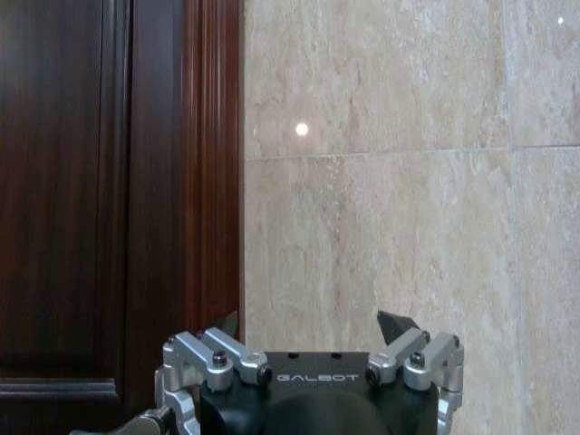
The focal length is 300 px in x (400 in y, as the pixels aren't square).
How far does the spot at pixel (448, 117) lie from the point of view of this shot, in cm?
27.3
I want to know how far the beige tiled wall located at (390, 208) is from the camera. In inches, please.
10.7
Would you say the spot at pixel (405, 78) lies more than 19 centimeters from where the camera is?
yes
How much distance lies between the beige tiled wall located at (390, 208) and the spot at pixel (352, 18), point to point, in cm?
14.5
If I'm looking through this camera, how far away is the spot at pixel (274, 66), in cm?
29.0
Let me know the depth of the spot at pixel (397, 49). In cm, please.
28.1
